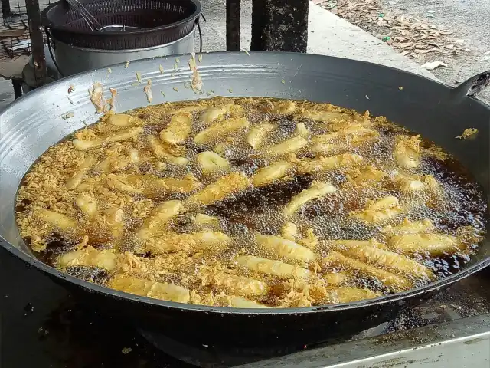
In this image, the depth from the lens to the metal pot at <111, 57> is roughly 1.94 m.
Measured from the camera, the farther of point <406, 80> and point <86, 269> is point <406, 80>.
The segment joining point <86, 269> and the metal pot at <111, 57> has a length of 0.84 m.
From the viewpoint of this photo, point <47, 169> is 1.45 m away.
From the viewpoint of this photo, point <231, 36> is 2.17 m away.
